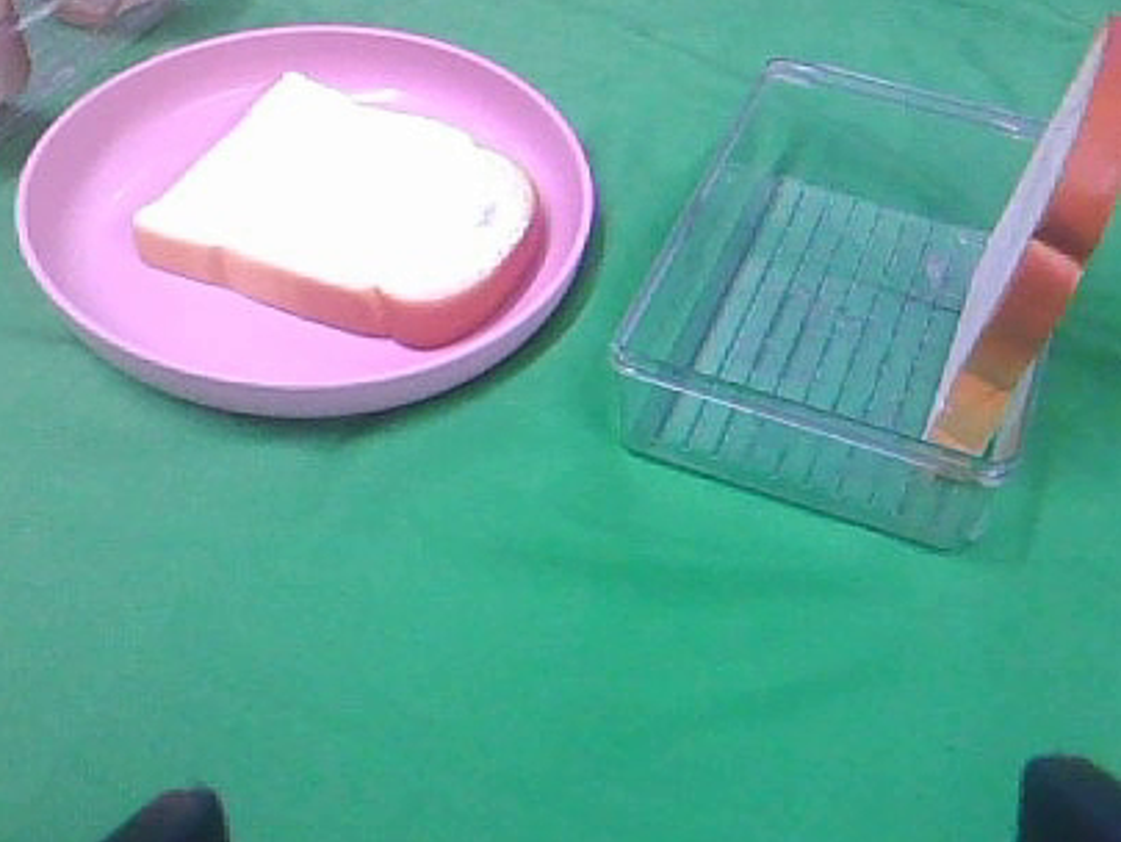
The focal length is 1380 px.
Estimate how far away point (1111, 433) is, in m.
0.491
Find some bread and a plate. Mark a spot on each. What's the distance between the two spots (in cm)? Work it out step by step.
Bread: at (358, 214), depth ≈ 49.9 cm
Plate: at (203, 344), depth ≈ 48.7 cm
Difference in the image plane ≈ 7.1 cm
Depth difference = 49.9 - 48.7 = 1.2 cm
Distance = √(difference in the image plane² + depth difference²) = √(7.1² + 1.2²) = 7.2 cm
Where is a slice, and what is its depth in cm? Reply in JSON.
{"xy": [1053, 225], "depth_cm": 39.8}
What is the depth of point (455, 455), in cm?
46.5
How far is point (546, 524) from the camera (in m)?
0.448
